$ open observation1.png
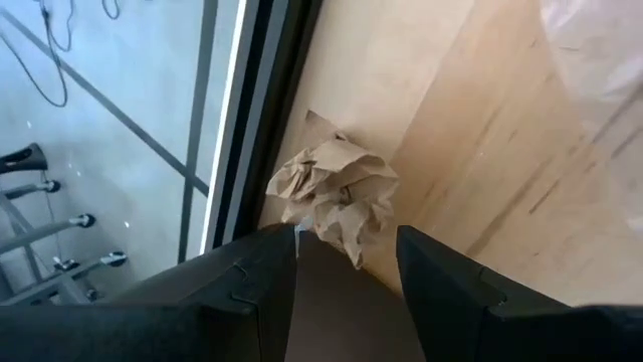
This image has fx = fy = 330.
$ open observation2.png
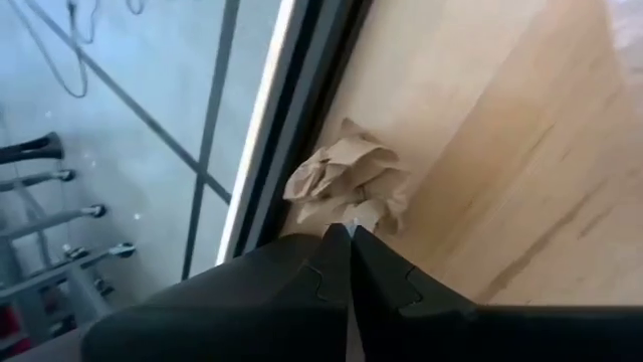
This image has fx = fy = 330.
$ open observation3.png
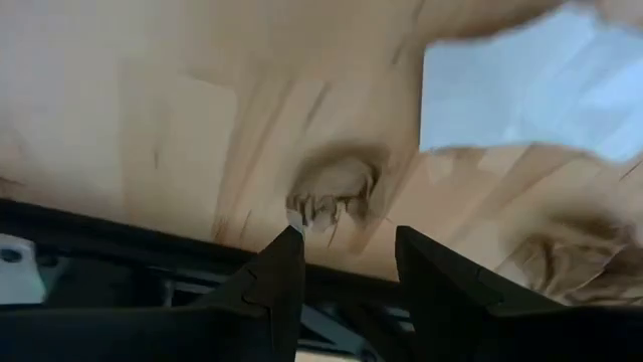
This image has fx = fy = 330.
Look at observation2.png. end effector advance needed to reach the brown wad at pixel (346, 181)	0.03 metres
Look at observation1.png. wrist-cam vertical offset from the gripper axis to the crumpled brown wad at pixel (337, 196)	up 0.01 metres
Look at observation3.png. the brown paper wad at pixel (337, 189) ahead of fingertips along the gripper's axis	0.05 metres
